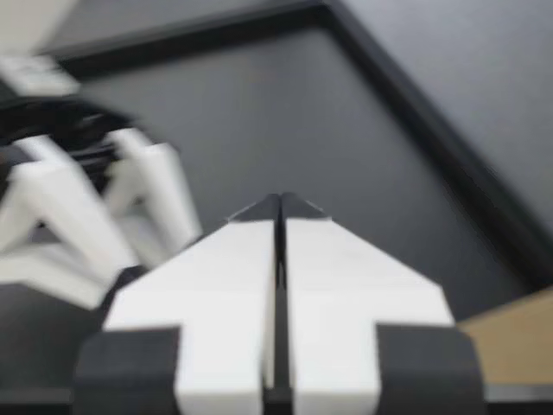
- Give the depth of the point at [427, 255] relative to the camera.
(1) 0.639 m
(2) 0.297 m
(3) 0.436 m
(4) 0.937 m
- (3)
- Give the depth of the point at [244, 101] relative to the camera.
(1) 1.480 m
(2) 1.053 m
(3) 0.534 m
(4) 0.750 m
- (3)
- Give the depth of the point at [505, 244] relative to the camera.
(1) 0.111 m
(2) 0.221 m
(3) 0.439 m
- (3)
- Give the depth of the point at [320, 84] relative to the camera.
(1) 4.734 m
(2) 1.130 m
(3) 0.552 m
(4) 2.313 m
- (3)
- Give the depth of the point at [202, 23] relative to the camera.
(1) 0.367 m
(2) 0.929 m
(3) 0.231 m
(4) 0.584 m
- (4)
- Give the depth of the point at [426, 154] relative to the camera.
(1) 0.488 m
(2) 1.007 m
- (1)
